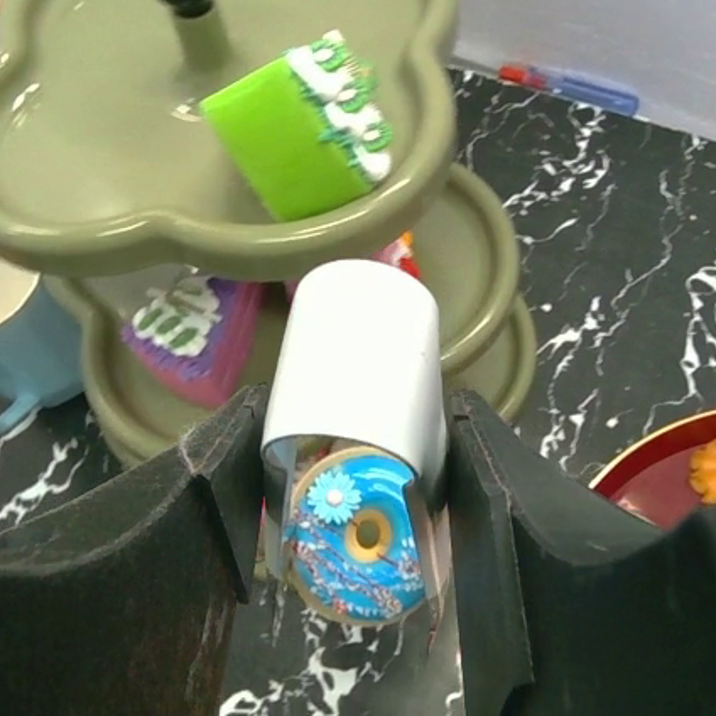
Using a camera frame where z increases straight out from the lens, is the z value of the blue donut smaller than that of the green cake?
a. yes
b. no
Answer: a.
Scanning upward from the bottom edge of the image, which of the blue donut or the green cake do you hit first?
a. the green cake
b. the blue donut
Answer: b.
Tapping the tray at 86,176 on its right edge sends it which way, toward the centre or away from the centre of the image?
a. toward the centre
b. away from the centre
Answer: b.
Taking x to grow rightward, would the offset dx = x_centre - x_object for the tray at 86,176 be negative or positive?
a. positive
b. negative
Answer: a.
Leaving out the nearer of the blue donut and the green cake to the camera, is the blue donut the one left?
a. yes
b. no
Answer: b.
